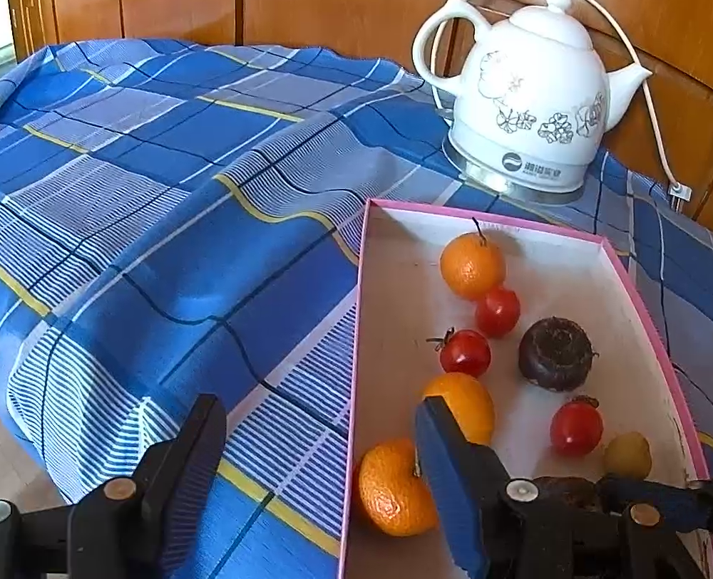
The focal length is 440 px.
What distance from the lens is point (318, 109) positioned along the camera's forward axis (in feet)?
1.53

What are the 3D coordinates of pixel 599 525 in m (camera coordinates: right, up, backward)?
(0.050, -0.047, -0.068)

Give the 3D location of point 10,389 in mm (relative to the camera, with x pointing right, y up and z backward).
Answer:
(-202, -60, -193)

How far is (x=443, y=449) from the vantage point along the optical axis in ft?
0.31

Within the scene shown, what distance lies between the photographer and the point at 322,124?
38.7 cm

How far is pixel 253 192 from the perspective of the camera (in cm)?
31.4

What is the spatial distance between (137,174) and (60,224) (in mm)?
90

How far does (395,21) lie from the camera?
535 millimetres

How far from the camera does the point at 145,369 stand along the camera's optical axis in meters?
0.20

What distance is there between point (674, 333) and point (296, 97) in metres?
0.46

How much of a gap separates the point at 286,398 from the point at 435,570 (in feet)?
0.35

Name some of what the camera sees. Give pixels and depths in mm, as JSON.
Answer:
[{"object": "blue checked cloth", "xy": [152, 192], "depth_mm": 321}]

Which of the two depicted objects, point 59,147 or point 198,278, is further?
point 59,147

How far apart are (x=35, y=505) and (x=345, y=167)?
0.75 metres

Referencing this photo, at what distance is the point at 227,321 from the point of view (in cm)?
20.2

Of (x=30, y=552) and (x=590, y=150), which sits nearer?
(x=30, y=552)

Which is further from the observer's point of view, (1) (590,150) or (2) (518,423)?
(1) (590,150)

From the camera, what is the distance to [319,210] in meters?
0.29
